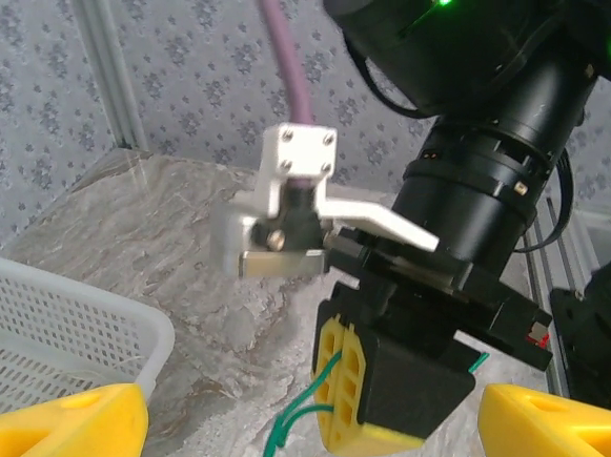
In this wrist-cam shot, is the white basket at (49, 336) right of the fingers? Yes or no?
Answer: No.
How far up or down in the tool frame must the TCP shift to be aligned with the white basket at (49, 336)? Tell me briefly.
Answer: It's 8 inches down.
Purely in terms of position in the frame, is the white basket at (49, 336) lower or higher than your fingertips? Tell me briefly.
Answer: In the frame, the white basket at (49, 336) appears higher than the fingertips.
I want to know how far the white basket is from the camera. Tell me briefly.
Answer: Its depth is about 17 inches.
